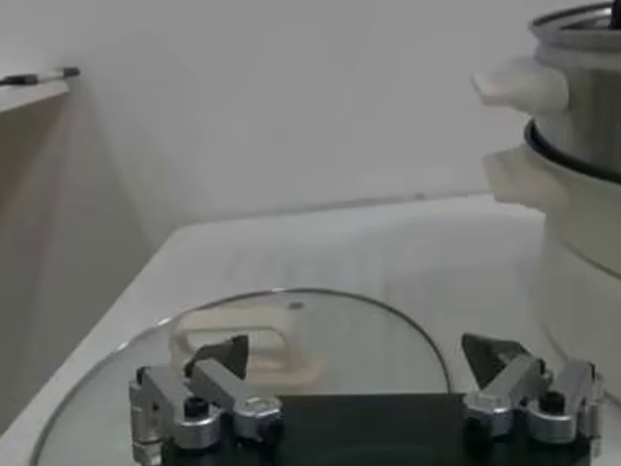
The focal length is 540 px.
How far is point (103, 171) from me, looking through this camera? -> Approx. 71.2 cm.
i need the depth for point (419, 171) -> Approx. 66.7 cm.
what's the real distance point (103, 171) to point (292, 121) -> Approx. 26.2 cm.
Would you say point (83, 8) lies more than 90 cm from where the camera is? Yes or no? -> No.
